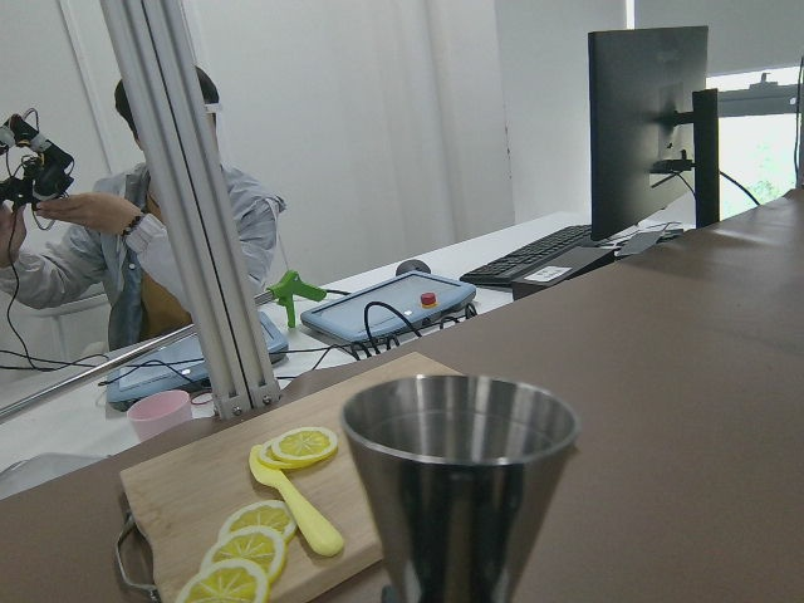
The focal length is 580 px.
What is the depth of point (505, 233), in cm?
164.7
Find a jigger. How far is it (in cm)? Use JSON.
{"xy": [461, 520], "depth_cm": 10.7}
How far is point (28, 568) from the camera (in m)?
0.447
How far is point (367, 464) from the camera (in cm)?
11.2
